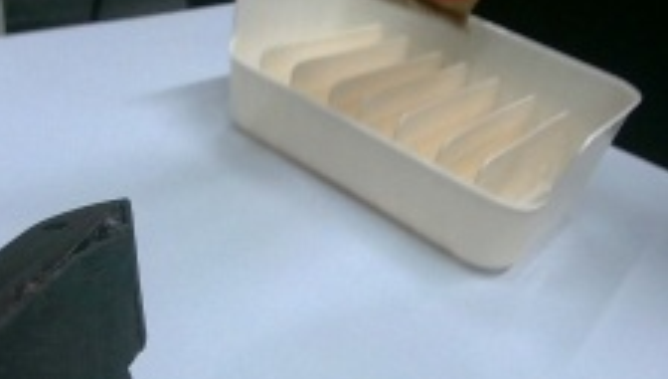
(1) I want to know how far the surface at (580, 228) is from the surface at (392, 111). (Unit: cm) No need to be exact. Write numbers in words.
Solution: fifteen centimetres
(2) Which is farther out, the surface at (231, 231) or the surface at (177, 91)?
Solution: the surface at (177, 91)
(3) Find the distance between the surface at (392, 111) and the camera. (Unit: cm) No need to be exact. Write numbers in words.
Solution: thirty-seven centimetres
